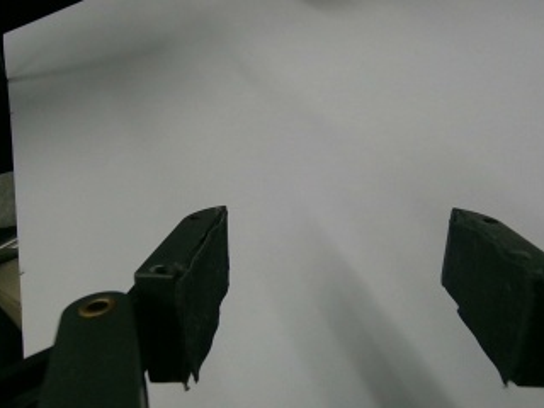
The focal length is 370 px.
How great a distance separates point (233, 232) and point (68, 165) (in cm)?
16.0

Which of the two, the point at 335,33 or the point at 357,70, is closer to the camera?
the point at 357,70

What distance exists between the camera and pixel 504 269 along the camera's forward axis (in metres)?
0.071

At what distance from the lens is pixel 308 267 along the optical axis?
0.597ft

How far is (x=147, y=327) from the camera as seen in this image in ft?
0.232

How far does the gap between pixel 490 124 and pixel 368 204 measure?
0.086 metres

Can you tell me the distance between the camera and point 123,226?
23.5 centimetres

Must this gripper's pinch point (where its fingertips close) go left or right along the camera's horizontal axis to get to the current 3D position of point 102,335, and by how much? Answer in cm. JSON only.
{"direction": "left", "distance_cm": 4.5}

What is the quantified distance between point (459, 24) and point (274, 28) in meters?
0.154

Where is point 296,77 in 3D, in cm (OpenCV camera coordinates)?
(1.9, -9.5, 27.6)

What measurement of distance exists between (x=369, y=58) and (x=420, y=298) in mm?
184

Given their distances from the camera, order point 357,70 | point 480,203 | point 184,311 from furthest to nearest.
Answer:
point 357,70 → point 480,203 → point 184,311

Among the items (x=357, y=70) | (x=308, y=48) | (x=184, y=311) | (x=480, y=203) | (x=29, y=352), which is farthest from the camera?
(x=308, y=48)

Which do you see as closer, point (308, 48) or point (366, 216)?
point (366, 216)

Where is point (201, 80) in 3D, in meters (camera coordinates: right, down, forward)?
(-0.058, -0.102, 0.311)

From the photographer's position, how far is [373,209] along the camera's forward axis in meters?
0.190

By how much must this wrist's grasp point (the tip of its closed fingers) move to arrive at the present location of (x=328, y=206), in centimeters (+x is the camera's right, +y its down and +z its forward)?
(1.4, -0.5, 8.8)

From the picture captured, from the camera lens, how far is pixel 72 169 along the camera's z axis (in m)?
0.285

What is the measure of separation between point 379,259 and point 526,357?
10.7cm

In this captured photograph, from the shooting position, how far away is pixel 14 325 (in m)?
0.338

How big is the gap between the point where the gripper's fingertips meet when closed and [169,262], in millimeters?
53

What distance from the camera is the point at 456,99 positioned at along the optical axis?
0.218 m

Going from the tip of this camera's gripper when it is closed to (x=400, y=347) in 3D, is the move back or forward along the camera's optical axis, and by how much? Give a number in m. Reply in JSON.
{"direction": "forward", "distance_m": 0.037}

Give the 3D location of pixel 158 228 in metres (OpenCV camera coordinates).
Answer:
(-0.067, 0.015, 0.226)

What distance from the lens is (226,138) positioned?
0.846 ft

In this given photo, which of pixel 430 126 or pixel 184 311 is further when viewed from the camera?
pixel 430 126

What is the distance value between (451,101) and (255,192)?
132 mm
